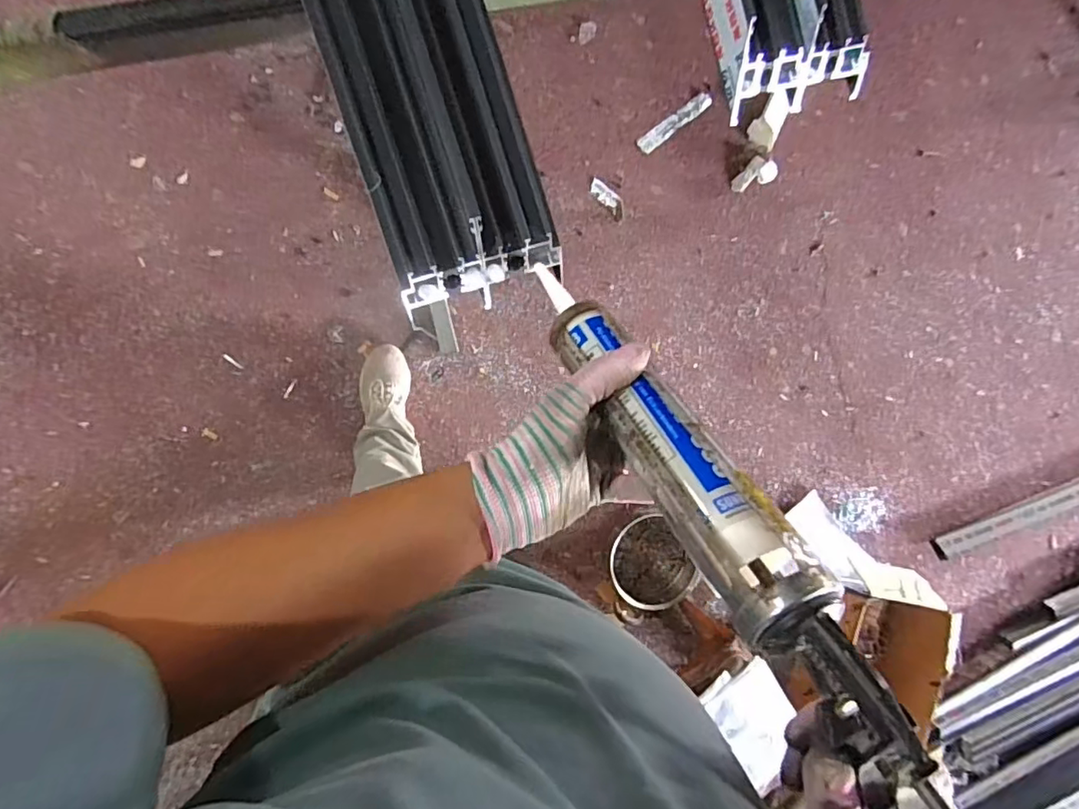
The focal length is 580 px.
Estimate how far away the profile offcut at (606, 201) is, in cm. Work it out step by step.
Opposite edges: (591, 181), (622, 213)
Real size: about 11.0 cm
Size in the image = sqrt((622 - 591)^2 + (213 - 181)^2) = 45 px
Depth = focal length * real size / size in the image = 580 * 11.0 / 45 = 141.8 cm
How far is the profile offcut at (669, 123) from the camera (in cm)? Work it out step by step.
Opposite edges: (639, 150), (710, 94)
Real size: about 22.2 cm
Size in the image = sqrt((710 - 639)^2 + (150 - 94)^2) = 90 px
Depth = focal length * real size / size in the image = 580 * 22.2 / 90 = 143.1 cm
